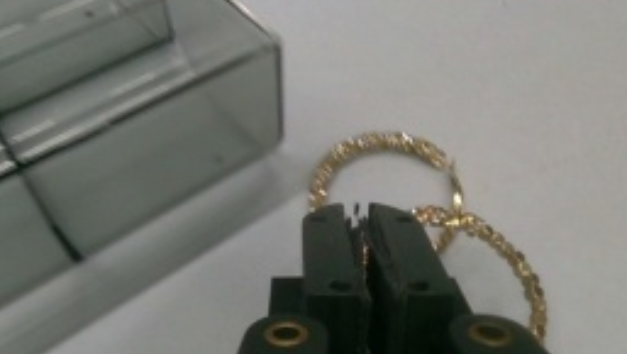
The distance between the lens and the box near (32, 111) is 159 mm.
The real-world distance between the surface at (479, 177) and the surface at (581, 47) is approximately 74 mm.
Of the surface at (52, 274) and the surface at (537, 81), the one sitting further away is the surface at (537, 81).
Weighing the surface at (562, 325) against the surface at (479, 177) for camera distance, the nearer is the surface at (562, 325).
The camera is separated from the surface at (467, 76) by 181 mm.
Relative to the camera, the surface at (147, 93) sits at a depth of 172 mm.
